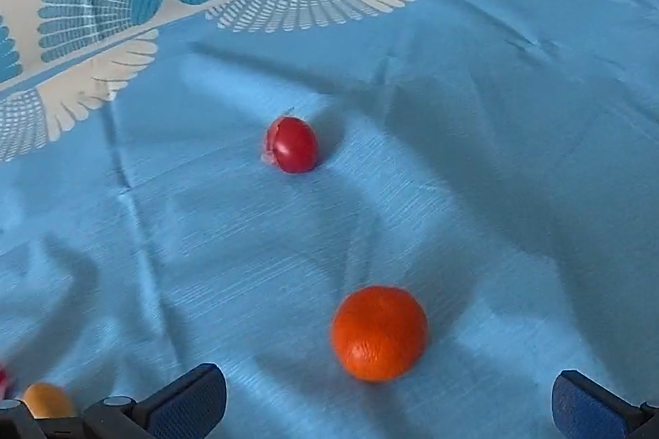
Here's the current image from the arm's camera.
The real width of the red fruit at column 291, row 143 is roughly 29 mm.
A grasp on the bright bare orange at column 380, row 326 requires a jaw opening of about 35 mm.
The nearer to the camera, of the bright bare orange at column 380, row 326 and the red fruit at column 291, row 143, is the bright bare orange.
The small pale yellow ball at column 48, row 402 appears at a camera distance of 168 mm.
